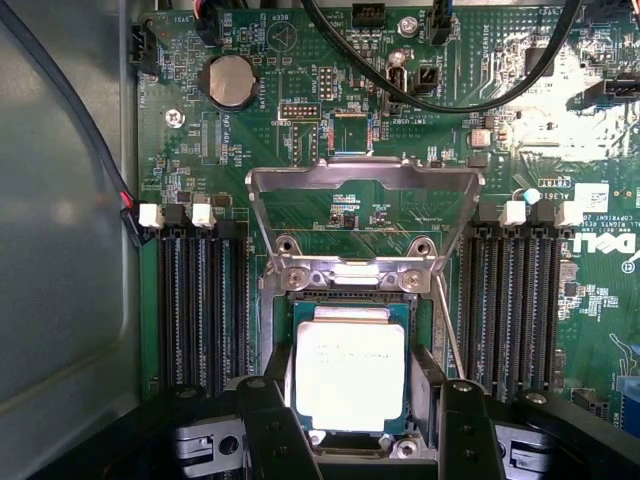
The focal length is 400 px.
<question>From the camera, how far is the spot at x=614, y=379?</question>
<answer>6.3 inches</answer>
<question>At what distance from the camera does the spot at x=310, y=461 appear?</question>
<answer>2.8 inches</answer>
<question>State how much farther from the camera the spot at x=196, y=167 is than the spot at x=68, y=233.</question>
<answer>1.4 inches</answer>
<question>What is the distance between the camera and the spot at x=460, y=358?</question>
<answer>6.3 inches</answer>
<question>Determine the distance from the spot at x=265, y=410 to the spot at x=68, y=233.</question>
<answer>3.5 inches</answer>
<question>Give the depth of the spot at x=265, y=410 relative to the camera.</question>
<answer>3.5 inches</answer>
